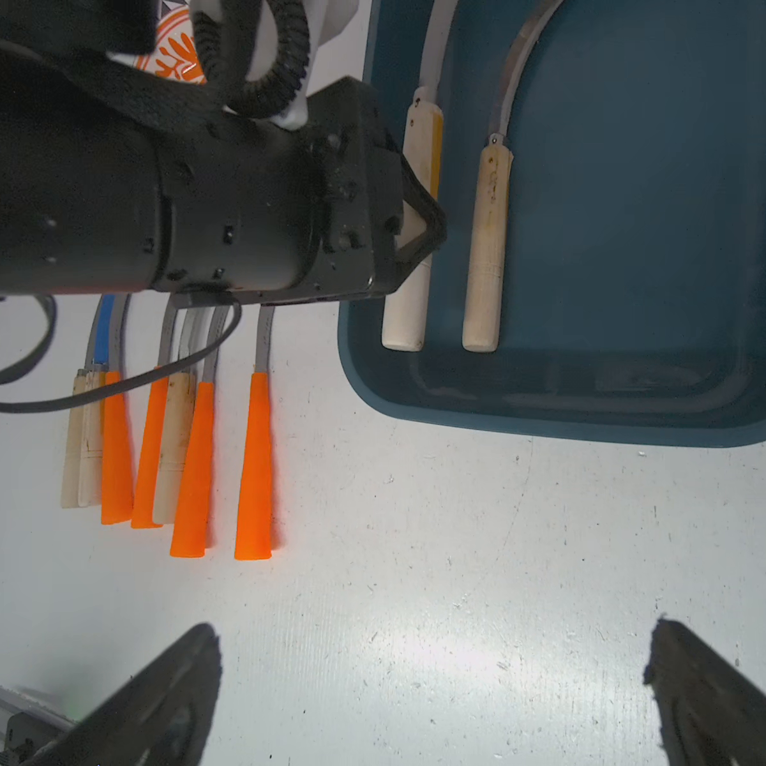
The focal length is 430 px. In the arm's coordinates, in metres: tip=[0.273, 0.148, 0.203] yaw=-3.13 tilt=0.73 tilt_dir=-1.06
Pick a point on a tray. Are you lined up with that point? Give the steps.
Tray: at (596, 425)
Spot straight below the gripper: (525, 528)
Error right in the picture ≈ 0.044 m
Error up in the picture ≈ 0.053 m
Picture right, in the arm's axes = (cos(yaw), sin(yaw)) = (cos(-3.13), sin(-3.13)) = (-1.000, -0.012)
Picture up, in the arm's axes = (-sin(yaw), cos(yaw)) = (0.012, -1.000)
Move = error right × picture right + error up × picture up = 0.044 × (-1.000, -0.012) + 0.053 × (0.012, -1.000) = (-0.043, -0.054) m
New position = tip + move = (0.273, 0.148) + (-0.043, -0.054) = (0.230, 0.094) m
Distance to move = √((-0.043)² + (-0.054)²) = 0.069 m
Lined up (within 0.02 m)? 0.069 ≥ 0.02, so no
